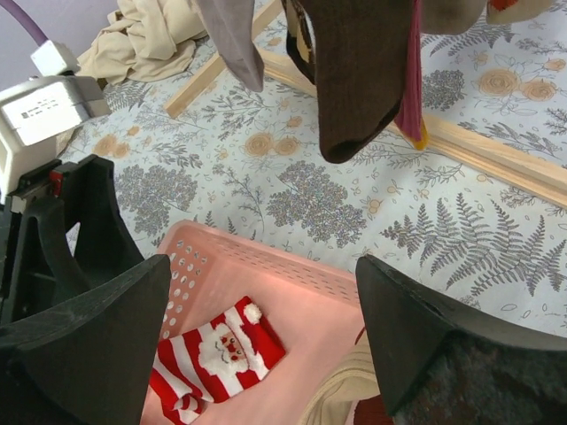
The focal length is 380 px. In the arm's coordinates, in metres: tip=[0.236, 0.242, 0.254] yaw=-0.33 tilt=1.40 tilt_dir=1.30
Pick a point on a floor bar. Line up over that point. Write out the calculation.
Floor bar: pixel (524, 173)
Spot straight below the gripper: (361, 359)
Gap right in the image ≈ 0.171 m
Gap up in the image ≈ 0.148 m
Image right, in the arm's axes = (cos(yaw), sin(yaw)) = (cos(-0.33), sin(-0.33)) = (0.946, -0.324)
Image up, in the arm's axes = (-sin(yaw), cos(yaw)) = (0.324, 0.946)
Move = gap right × image right + gap up × image up = 0.171 × (0.946, -0.324) + 0.148 × (0.324, 0.946) = (0.210, 0.085) m
Target = tip + move = (0.236, 0.242) + (0.210, 0.085) = (0.446, 0.327) m
Distance to move = √(0.210² + 0.085²) = 0.227 m
Lined up to begin with (within 0.02 m)? 0.227 ≥ 0.02, so no
